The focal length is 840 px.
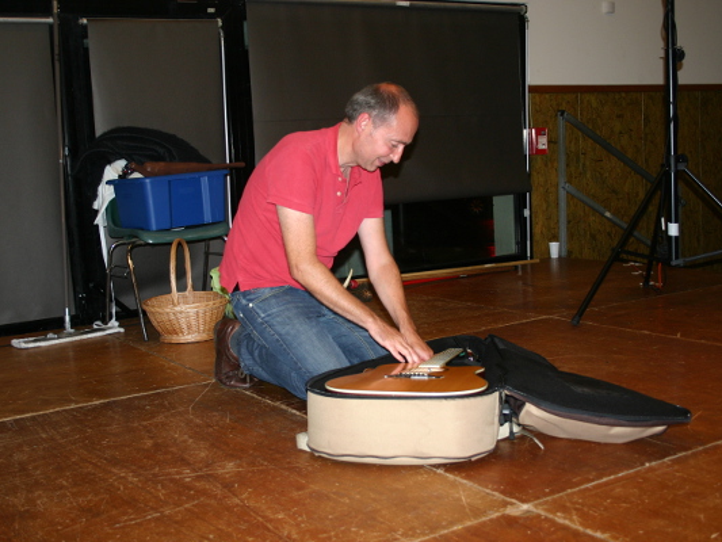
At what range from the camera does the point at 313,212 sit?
8.42 ft

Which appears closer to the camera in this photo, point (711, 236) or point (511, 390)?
point (511, 390)

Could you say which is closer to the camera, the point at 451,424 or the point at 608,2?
the point at 451,424

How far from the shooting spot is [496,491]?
198cm

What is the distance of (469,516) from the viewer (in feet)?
6.06

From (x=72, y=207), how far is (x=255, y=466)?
8.73 feet

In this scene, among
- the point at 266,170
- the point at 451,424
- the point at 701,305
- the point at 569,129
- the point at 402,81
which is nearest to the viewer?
the point at 451,424

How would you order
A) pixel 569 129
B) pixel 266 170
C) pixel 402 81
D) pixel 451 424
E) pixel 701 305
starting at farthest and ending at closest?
pixel 569 129
pixel 402 81
pixel 701 305
pixel 266 170
pixel 451 424

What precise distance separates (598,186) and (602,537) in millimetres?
5273

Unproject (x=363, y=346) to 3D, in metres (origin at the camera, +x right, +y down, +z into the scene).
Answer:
(0.01, 0.25, 2.80)

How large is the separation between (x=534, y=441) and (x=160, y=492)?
1.00m

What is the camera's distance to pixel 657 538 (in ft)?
5.60

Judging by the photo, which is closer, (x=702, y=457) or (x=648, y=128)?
(x=702, y=457)

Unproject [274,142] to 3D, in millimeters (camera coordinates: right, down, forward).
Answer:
(-502, -741, 4831)

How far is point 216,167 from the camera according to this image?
162 inches

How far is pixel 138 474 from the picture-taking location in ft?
7.21

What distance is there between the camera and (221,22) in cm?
470

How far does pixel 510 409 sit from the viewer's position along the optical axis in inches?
88.3

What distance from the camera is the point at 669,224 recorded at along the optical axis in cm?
393

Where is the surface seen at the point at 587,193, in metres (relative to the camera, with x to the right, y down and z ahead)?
(1.78, -0.61, 6.59)

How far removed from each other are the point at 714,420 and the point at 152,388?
1934 mm

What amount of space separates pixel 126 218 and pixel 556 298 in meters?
2.32

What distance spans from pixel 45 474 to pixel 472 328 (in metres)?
2.20
